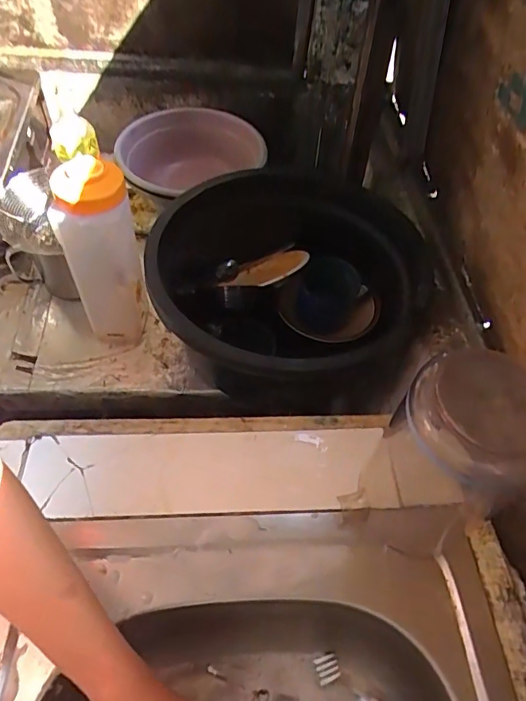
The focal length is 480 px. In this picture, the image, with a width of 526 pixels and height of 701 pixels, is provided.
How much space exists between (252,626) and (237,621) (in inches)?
0.81

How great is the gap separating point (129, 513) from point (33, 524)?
0.14 meters

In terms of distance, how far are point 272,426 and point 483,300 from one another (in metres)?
0.34

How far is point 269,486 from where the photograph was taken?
51.4 centimetres

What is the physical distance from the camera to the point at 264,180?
86.5 centimetres

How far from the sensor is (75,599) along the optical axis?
1.143 ft

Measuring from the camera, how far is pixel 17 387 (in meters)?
0.77

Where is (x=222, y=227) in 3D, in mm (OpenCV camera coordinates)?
(-80, -239, 929)

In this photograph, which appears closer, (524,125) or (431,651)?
(431,651)

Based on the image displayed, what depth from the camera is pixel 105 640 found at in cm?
34.7

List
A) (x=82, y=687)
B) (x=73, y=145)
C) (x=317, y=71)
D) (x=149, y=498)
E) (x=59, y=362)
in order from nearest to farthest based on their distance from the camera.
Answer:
(x=82, y=687), (x=149, y=498), (x=59, y=362), (x=73, y=145), (x=317, y=71)

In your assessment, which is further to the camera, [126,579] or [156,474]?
[156,474]

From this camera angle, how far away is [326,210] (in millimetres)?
887

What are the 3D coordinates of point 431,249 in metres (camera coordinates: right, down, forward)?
(0.298, -0.179, 0.844)

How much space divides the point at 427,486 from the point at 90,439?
1.237 ft

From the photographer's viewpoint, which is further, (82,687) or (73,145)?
(73,145)

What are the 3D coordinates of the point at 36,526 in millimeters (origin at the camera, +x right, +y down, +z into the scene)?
(-172, 134, 363)

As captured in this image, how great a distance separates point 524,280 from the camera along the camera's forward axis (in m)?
0.54

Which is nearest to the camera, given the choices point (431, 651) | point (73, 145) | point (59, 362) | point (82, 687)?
point (82, 687)

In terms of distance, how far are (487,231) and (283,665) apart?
1.931 ft

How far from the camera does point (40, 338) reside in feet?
2.75

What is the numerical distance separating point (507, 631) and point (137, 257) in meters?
0.68

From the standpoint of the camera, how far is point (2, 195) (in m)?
0.84
